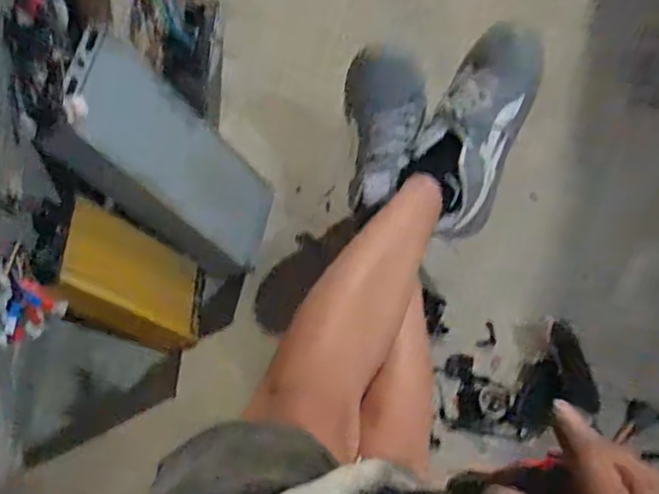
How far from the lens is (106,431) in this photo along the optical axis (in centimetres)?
72.1

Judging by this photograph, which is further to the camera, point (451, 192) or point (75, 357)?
point (451, 192)

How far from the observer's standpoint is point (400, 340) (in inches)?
27.69

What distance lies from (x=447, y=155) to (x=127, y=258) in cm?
41.0

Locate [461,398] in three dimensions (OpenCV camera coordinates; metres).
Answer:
(0.180, 0.212, 0.875)

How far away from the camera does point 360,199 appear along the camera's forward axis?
0.83 meters

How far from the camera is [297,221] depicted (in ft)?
3.14

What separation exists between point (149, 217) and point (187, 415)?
261 millimetres

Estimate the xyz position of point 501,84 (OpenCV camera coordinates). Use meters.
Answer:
(0.193, -0.183, 0.813)

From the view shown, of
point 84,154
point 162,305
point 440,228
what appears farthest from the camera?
point 440,228

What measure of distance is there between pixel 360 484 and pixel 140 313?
0.40m

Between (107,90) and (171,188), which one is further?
(171,188)

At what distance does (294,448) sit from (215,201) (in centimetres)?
42.8

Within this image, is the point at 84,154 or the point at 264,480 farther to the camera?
the point at 84,154

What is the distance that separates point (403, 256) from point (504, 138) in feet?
0.72

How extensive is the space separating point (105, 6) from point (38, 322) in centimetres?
34.0

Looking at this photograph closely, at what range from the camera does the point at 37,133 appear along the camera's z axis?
0.61 meters

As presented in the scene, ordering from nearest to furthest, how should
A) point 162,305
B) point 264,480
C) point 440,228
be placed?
point 264,480 → point 162,305 → point 440,228

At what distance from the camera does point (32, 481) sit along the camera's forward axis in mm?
658

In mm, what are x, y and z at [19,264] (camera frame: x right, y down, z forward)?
(-314, 14, 590)

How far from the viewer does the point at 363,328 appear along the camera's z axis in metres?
0.65

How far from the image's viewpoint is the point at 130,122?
71.7cm

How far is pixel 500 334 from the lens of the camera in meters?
0.92
